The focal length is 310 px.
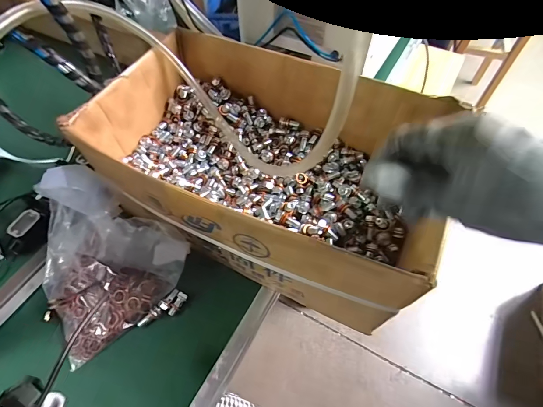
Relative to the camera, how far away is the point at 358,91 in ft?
1.204

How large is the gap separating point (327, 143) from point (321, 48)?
31.6 cm

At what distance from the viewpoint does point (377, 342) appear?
3.367ft

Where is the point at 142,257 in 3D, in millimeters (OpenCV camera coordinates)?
(-146, 61, 346)

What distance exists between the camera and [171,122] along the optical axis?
1.486ft

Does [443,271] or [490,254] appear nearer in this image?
[490,254]

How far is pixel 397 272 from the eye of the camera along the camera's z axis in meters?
0.228

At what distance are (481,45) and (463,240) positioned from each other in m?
1.081

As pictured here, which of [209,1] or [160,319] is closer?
[160,319]

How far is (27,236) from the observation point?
398mm

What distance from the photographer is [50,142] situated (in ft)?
1.474

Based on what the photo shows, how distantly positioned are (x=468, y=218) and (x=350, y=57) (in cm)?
12.3

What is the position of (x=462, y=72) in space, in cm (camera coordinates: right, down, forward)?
(105.3, -72.8, 180.1)

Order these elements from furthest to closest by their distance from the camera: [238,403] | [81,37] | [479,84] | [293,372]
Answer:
[479,84], [293,372], [238,403], [81,37]

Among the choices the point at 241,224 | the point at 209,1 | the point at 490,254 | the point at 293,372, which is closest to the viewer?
the point at 241,224

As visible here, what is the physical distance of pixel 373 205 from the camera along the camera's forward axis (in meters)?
0.378

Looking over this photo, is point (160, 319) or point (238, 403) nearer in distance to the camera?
point (160, 319)

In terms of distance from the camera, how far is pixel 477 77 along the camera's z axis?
1745mm

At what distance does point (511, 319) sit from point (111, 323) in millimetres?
1254

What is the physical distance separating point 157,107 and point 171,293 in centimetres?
26.0

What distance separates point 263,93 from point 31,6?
0.886ft

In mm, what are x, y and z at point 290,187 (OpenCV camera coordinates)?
(23, -21, 404)

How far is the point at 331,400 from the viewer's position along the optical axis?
95.0 centimetres
